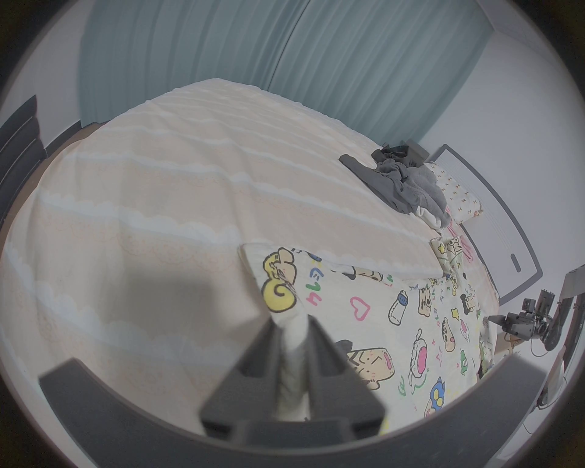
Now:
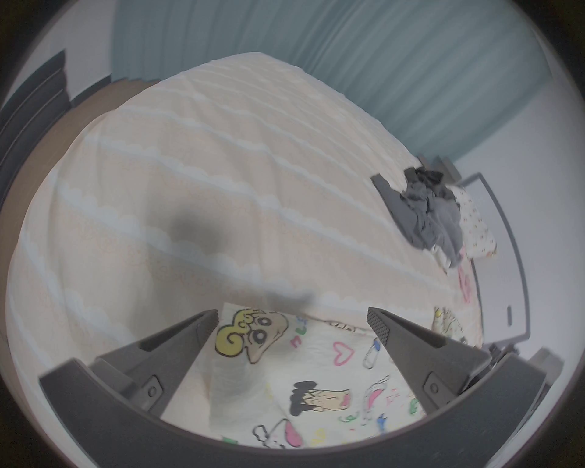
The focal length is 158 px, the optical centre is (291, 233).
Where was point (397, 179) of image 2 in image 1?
[365, 160]
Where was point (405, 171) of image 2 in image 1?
[372, 154]
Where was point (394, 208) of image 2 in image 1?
[368, 180]
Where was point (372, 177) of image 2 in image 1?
[340, 158]
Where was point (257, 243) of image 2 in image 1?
[233, 210]
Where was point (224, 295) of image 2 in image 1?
[201, 263]
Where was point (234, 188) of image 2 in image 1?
[205, 171]
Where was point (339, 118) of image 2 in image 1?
[299, 118]
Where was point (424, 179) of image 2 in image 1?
[391, 155]
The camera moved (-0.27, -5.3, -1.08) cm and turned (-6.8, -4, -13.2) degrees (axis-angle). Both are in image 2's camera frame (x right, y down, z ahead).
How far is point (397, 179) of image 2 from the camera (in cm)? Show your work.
In image 1: (365, 160)
Lens distortion: too large to triangulate
Depth by eye ≈ 40.0 cm
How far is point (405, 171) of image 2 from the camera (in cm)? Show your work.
In image 1: (372, 154)
Lens distortion: too large to triangulate
Depth by eye ≈ 48.5 cm
